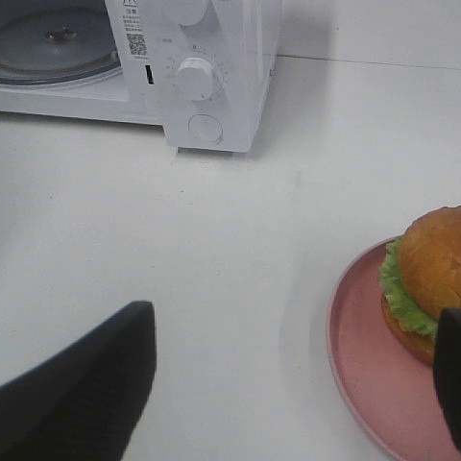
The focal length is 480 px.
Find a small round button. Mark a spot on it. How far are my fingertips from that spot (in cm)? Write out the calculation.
Where the fingertips would meet: pixel (302, 338), depth ≈ 12.0 cm
Small round button: pixel (206, 127), depth ≈ 49.3 cm
Ahead = object depth - fingertip depth = 49.3 - 12.0 = 37.3 cm
Right of the fingertips ≈ -9.8 cm
Down from the fingertips ≈ -12.0 cm
Distance = √(ahead² + right² + down²) = √(37.3² + (-9.8)² + (-12.0)²) = 40.4 cm
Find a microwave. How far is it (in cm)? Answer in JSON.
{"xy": [183, 66], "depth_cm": 43.3}
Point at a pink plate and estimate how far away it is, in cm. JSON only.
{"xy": [384, 384], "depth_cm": 35.4}
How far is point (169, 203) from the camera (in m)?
0.481
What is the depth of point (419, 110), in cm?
59.7
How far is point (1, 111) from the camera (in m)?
0.568
